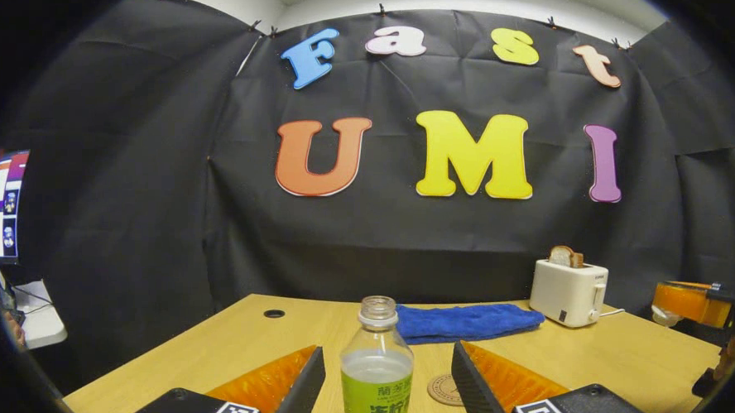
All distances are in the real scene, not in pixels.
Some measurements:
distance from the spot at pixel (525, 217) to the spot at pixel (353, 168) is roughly 51.3 centimeters
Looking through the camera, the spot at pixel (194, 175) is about 71.0 centimeters away.
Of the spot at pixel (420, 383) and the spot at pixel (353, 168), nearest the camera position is the spot at pixel (420, 383).
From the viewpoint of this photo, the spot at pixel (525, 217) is 65.6 centimeters away.
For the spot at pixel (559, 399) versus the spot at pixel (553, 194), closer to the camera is the spot at pixel (559, 399).
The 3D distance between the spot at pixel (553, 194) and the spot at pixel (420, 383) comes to 68.9 centimeters.
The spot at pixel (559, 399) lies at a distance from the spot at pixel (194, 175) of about 92.6 centimeters.
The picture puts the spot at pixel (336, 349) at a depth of 40.2 centimeters.
